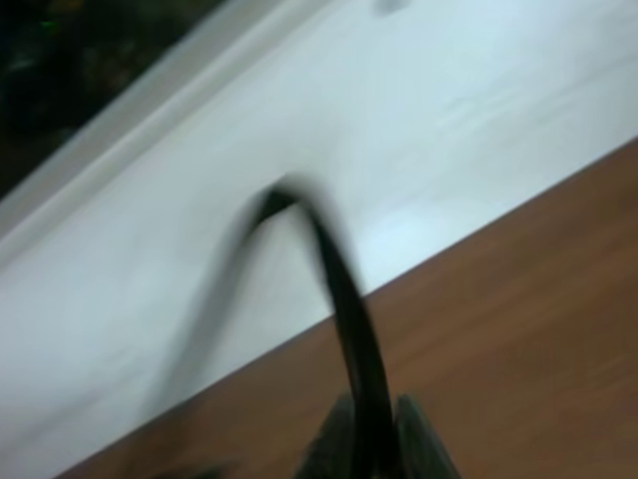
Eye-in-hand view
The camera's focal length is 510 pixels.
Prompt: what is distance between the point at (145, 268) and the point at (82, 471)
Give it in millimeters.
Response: 548 millimeters

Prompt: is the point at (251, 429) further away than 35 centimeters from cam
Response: yes

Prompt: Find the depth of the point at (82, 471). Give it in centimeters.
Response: 92.6 centimeters

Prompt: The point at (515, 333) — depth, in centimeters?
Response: 55.3 centimeters

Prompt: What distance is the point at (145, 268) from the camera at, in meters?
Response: 0.576 meters

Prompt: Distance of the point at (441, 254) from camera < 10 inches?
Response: no

